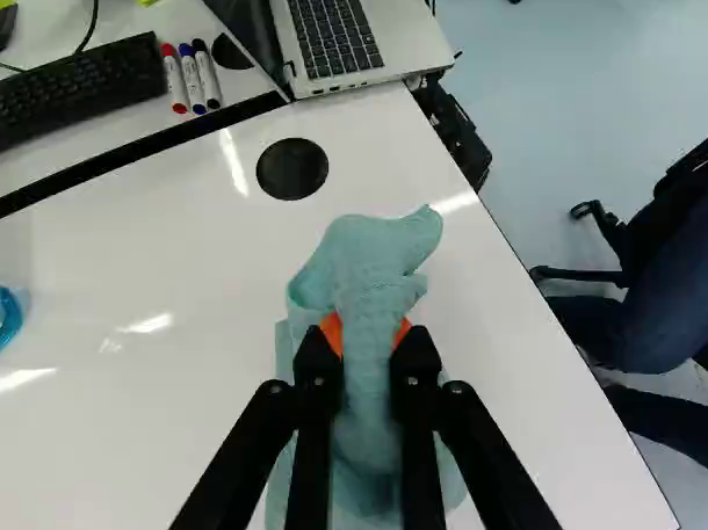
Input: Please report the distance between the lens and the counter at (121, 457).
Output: 26.1 centimeters
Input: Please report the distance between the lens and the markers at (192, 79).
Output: 37.0 centimeters
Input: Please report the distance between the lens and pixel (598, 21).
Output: 148.0 centimeters
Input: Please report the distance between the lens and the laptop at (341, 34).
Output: 38.6 centimeters
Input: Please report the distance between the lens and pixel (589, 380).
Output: 26.5 centimeters
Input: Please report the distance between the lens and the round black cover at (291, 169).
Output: 34.9 centimeters
